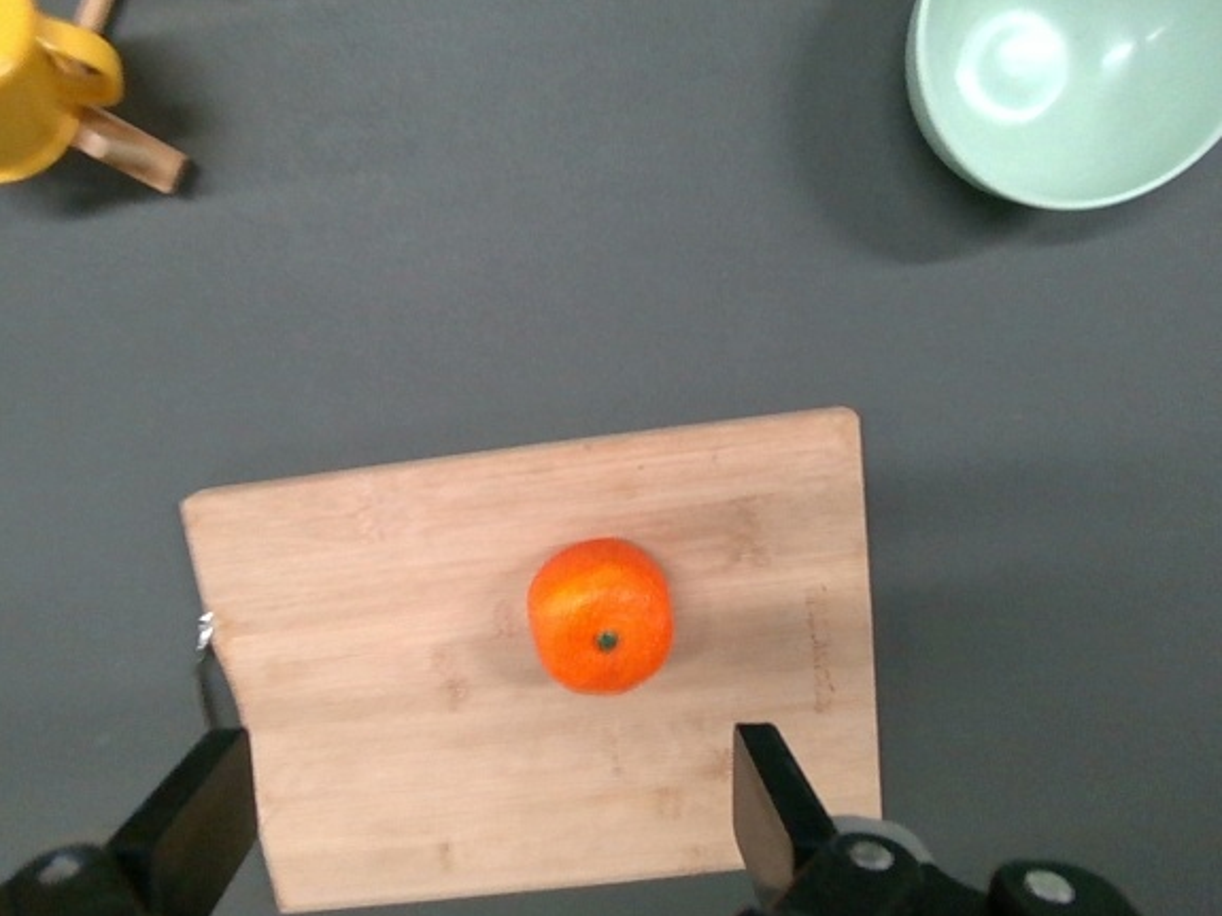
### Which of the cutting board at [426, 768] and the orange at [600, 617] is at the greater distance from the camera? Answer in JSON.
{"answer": "cutting board"}

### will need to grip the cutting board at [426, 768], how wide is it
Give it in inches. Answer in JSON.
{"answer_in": 12.7}

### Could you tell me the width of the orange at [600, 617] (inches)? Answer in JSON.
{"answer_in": 2.4}

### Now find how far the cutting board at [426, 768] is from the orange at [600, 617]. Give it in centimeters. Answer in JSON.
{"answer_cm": 14.8}

